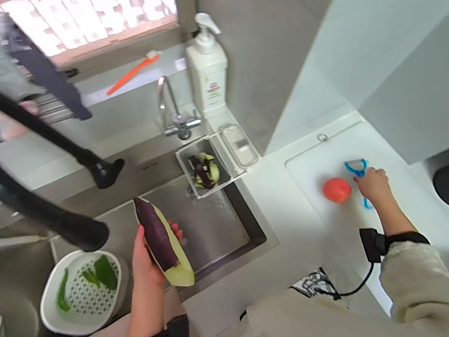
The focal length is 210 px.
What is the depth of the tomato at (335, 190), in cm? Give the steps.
Edges: (322, 190), (351, 190)
Actual size: about 7.7 cm
Size in the image = 351 - 322 = 29 px
Depth = focal length * actual size / size in the image = 210 * 7.7 / 29 = 55.8 cm
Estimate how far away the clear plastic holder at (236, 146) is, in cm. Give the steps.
Edges: (226, 125), (251, 166)
Actual size: about 14.1 cm
Size in the image = sqrt((251 - 226)^2 + (166 - 125)^2) = 48 px
Depth = focal length * actual size / size in the image = 210 * 14.1 / 48 = 61.7 cm
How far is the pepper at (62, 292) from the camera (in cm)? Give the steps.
Edges: (65, 269), (66, 312)
Actual size: about 12.2 cm
Size in the image = sqrt((66 - 65)^2 + (312 - 269)^2) = 43 px
Depth = focal length * actual size / size in the image = 210 * 12.2 / 43 = 59.6 cm
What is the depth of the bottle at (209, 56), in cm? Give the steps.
Edges: (197, 13), (216, 108)
Actual size: about 24.3 cm
Size in the image = sqrt((216 - 197)^2 + (108 - 13)^2) = 97 px
Depth = focal length * actual size / size in the image = 210 * 24.3 / 97 = 52.6 cm
